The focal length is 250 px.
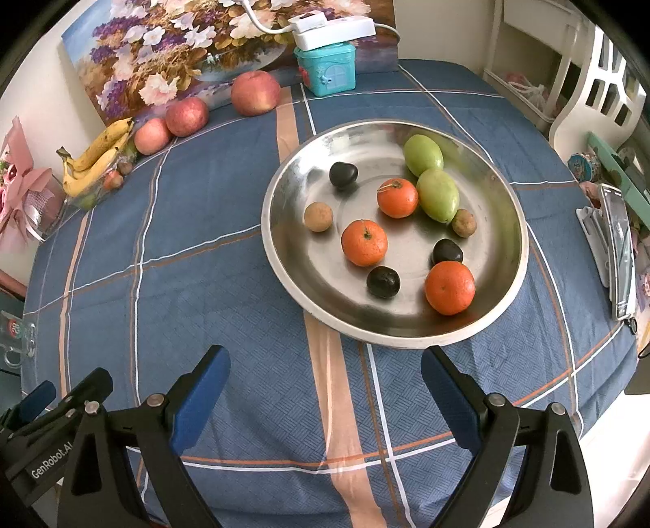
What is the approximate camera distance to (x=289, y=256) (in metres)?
0.20

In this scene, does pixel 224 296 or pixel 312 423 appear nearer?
pixel 312 423

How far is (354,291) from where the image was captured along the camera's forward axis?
0.638ft

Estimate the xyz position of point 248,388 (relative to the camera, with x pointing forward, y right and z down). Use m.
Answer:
(0.177, -0.059, 0.086)

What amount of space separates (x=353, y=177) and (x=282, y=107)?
20.3cm

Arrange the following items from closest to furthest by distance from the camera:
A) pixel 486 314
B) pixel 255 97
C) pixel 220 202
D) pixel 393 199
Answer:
pixel 486 314, pixel 393 199, pixel 220 202, pixel 255 97

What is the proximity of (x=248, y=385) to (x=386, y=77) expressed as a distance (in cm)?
48.5

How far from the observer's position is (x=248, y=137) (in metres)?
0.28

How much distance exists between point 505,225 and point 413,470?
0.22m

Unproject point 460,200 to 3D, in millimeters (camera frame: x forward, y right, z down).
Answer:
(211, 135, -77)

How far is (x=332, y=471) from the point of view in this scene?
0.14 meters

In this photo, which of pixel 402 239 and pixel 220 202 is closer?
pixel 402 239

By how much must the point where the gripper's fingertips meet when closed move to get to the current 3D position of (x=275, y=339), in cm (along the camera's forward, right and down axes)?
(6.1, -3.9, 1.1)

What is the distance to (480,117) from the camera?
26.1cm

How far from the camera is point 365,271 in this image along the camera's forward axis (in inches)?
7.89

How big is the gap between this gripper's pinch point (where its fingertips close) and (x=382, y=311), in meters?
0.07

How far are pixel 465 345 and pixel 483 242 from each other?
95mm

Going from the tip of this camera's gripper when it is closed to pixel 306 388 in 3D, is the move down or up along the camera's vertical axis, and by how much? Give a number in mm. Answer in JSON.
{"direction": "down", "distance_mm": 45}

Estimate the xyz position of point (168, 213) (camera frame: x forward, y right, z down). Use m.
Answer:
(0.260, -0.193, -0.081)

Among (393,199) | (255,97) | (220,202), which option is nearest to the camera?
(393,199)

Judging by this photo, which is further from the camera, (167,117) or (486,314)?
(167,117)

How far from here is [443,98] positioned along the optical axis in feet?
0.93

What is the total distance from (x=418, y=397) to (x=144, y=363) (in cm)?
25.5

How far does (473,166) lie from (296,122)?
0.22m

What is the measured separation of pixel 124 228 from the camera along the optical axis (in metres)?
0.27

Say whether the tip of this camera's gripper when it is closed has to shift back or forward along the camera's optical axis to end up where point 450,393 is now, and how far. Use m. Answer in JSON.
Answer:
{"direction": "back", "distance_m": 0.053}

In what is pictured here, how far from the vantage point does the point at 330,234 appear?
21.6 cm
